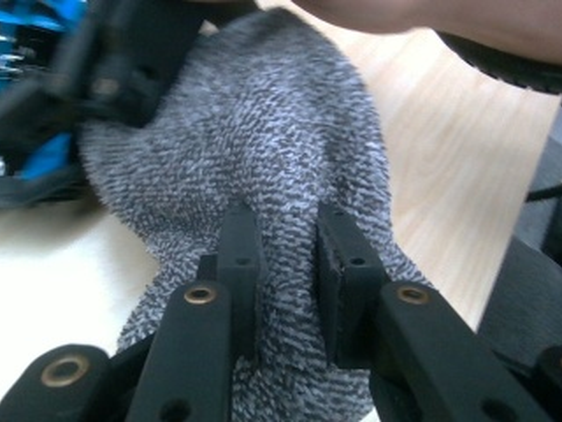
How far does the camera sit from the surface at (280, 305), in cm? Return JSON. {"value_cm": 8}
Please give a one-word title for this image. Cloth
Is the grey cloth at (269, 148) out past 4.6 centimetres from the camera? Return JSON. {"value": true}
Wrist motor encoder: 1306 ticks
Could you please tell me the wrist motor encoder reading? 1306 ticks
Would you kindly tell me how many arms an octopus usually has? Eight arms
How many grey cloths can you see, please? Just one
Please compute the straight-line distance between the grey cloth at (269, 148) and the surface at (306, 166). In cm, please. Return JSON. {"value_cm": 1}
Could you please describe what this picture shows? A black gripper in the foreground is closed around a fuzzy grey cloth above a light wooden table, with another black gripper or arm part at the upper left and part of a person's arm at the top.
